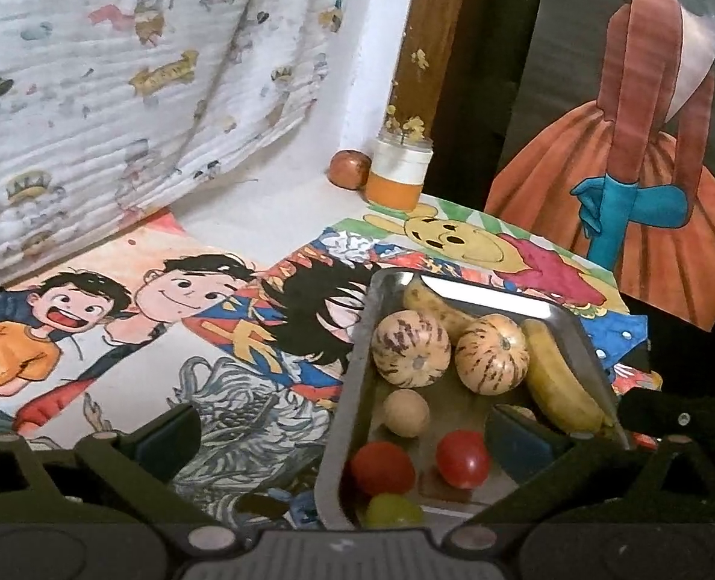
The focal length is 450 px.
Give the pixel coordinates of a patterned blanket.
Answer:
(67, 63)

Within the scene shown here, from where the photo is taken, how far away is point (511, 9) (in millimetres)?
704

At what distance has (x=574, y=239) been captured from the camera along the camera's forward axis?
828 millimetres

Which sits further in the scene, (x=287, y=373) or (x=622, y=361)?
(x=622, y=361)

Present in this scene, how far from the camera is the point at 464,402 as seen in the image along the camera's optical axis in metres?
0.287

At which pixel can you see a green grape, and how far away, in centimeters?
[392,509], 17.8 centimeters

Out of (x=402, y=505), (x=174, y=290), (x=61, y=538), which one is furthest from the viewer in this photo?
(x=174, y=290)

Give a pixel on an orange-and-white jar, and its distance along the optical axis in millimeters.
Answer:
(399,172), 591 millimeters

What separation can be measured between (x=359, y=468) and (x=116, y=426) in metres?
0.125

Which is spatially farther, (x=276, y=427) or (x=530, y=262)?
(x=530, y=262)

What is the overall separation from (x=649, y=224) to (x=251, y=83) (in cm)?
77.0

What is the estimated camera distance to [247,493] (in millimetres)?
189

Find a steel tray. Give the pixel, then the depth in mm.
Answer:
[338,461], 208 mm

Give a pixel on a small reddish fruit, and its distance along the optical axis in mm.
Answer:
[349, 169], 648 mm

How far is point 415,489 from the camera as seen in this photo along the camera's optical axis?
21.7 cm

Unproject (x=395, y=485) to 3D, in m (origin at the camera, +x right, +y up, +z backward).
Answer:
(0.018, -0.092, -0.195)

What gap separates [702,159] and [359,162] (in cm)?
67.4

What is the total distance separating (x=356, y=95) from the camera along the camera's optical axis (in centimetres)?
68.1

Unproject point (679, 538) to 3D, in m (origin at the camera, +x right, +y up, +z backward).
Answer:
(0.050, -0.038, -0.048)

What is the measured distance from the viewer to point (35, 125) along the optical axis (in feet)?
0.719

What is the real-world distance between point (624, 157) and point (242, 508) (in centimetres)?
86.5

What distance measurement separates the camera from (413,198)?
0.619 meters
